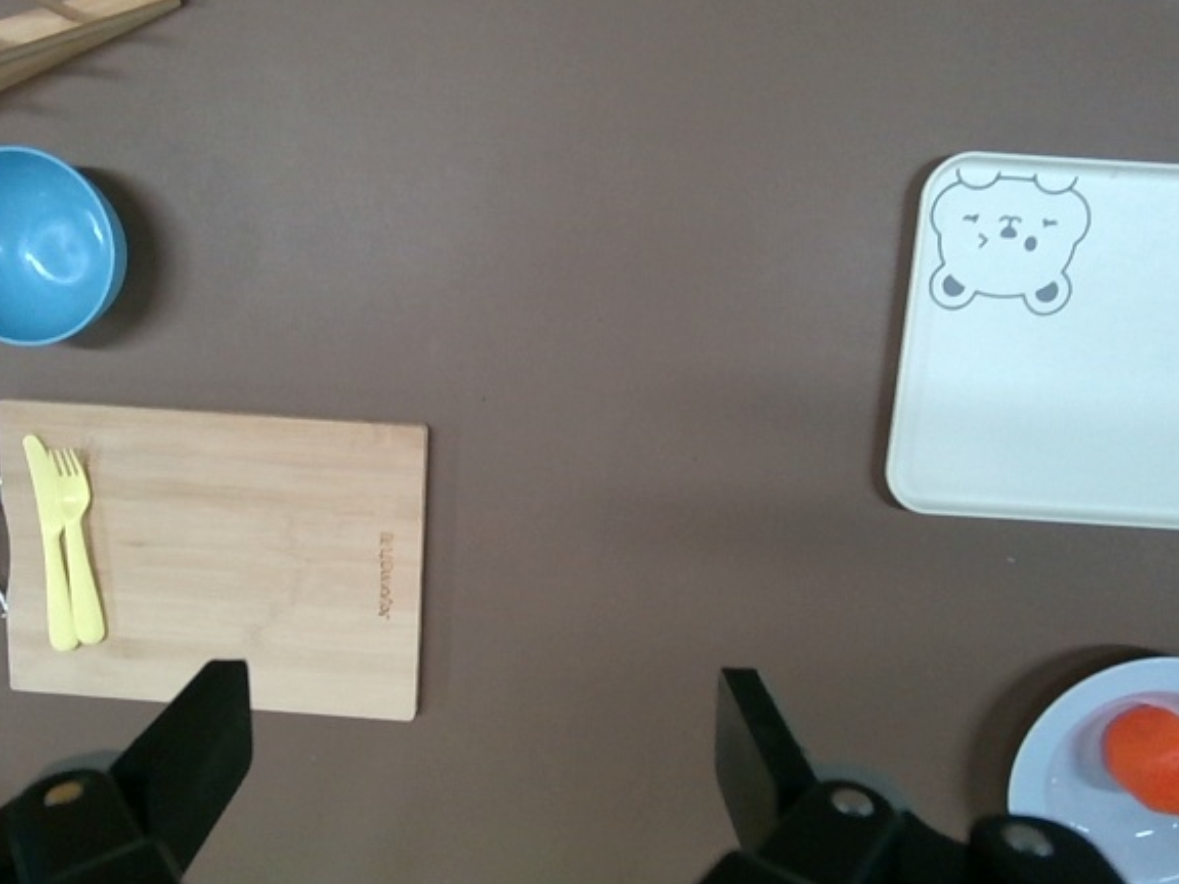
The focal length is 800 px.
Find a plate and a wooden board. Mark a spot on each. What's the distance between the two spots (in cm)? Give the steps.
Plate: at (1040, 377), depth ≈ 59.1 cm
Wooden board: at (256, 541), depth ≈ 61.0 cm
Difference in the image plane ≈ 60.7 cm
Depth difference = 61.0 - 59.1 = 1.9 cm
Total distance = √(difference in the image plane² + depth difference²) = √(60.7² + 1.9²) = 60.7 cm
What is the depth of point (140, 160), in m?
0.584
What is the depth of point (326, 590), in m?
0.616
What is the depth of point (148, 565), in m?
0.615
